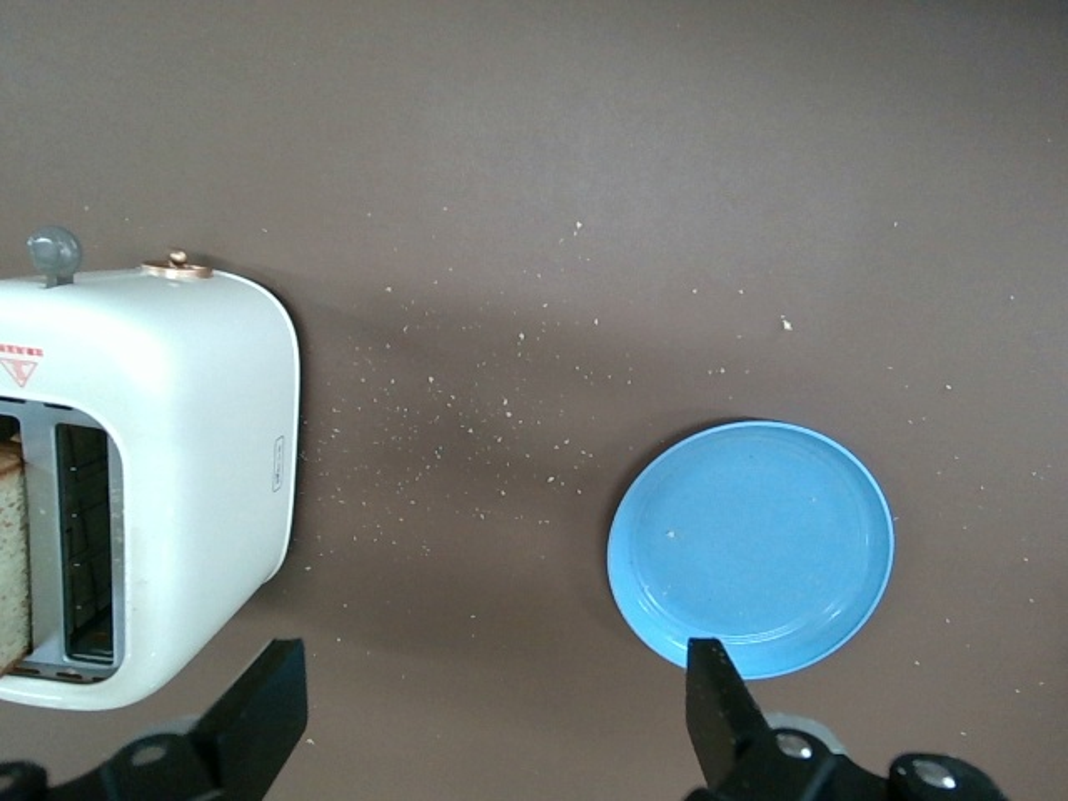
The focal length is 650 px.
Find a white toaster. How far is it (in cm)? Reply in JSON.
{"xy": [141, 499], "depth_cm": 30.3}
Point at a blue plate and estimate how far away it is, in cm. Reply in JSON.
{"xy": [751, 548], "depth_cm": 46.7}
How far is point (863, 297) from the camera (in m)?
0.428
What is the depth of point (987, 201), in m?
0.410
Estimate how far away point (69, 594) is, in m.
0.325
